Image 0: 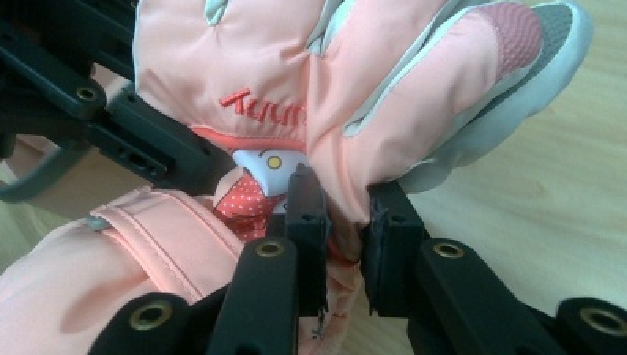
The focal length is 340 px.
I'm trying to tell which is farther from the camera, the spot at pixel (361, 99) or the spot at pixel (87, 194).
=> The spot at pixel (87, 194).
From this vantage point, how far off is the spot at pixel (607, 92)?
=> 9.4 inches.
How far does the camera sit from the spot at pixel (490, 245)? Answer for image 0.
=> 8.1 inches.
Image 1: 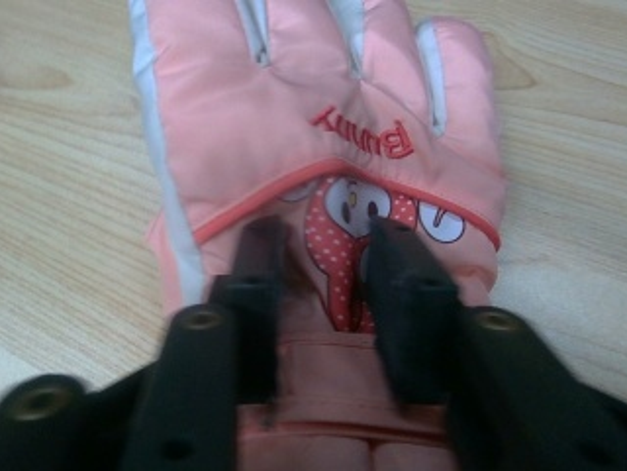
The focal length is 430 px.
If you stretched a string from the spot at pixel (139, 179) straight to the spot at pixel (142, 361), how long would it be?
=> 2.5 inches.
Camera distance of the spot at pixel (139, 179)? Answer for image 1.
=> 5.7 inches.
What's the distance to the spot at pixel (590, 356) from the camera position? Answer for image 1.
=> 4.9 inches.
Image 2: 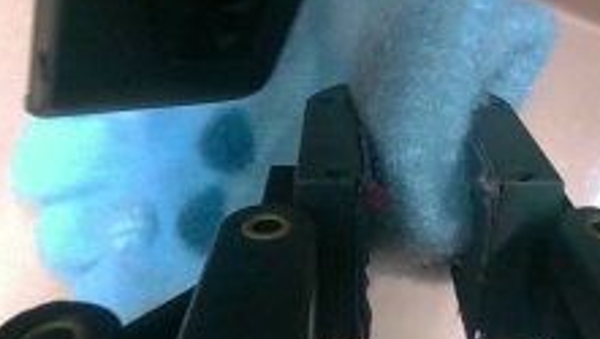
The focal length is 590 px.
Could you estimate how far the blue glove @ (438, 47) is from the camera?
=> 3.5 inches.
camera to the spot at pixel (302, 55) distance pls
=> 4.1 inches.
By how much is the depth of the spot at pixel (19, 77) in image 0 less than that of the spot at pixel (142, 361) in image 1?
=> 1.3 inches.
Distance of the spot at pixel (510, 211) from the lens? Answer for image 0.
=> 8.4 inches.
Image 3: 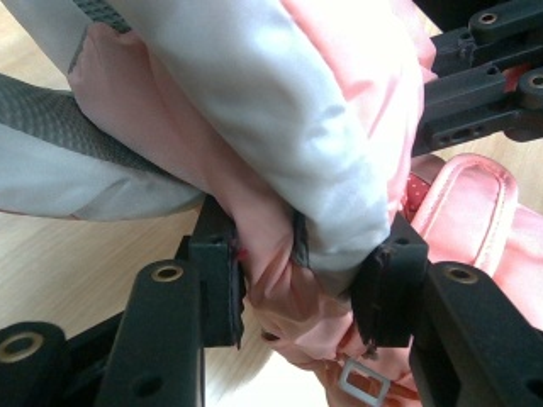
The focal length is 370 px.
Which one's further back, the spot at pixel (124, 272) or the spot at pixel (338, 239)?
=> The spot at pixel (124, 272).
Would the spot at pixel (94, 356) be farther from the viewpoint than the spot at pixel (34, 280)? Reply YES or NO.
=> NO.
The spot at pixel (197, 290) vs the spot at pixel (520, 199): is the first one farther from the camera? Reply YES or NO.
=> NO.
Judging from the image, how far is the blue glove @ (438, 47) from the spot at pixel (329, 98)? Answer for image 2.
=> 0.8 inches.
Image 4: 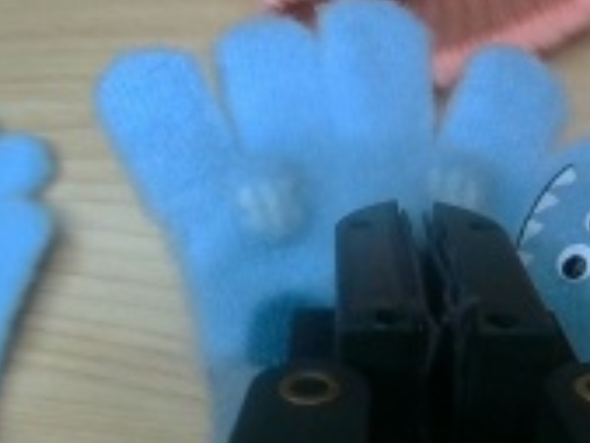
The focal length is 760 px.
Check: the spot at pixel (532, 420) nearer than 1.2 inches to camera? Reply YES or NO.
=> NO.
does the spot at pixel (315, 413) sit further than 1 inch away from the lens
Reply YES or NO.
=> YES.
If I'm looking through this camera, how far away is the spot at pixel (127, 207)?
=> 8.2 inches.
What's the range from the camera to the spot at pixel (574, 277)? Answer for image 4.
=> 4.3 inches.
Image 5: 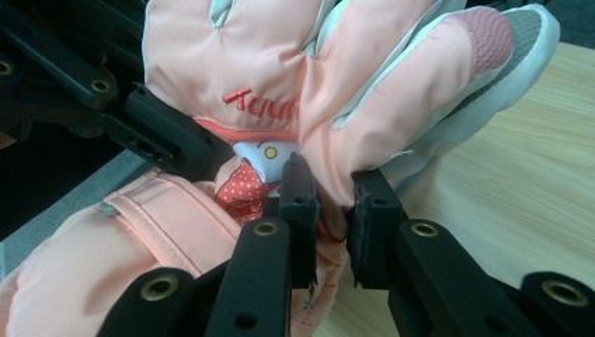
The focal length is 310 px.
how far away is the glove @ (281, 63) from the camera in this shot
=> 3.3 inches.
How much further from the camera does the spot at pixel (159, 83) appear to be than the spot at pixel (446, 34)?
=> 0.9 inches.
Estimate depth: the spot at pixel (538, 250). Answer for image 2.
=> 3.0 inches.
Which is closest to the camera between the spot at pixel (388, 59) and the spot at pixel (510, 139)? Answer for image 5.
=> The spot at pixel (388, 59).
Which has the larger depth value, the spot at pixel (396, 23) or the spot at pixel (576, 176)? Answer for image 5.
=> The spot at pixel (576, 176).
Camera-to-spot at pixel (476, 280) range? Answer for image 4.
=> 3.3 inches.
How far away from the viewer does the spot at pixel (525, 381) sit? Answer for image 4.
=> 2.9 inches.
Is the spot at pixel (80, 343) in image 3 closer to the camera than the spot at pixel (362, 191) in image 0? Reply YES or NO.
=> YES.
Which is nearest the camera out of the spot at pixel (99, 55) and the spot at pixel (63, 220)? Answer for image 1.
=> The spot at pixel (63, 220).
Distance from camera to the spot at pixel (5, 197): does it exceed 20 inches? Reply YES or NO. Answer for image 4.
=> NO.
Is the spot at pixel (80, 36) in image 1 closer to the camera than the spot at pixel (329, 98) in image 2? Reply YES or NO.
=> NO.
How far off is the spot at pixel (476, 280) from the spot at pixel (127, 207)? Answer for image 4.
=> 5.6 inches.
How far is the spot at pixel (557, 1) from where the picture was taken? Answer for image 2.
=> 5.8 inches.
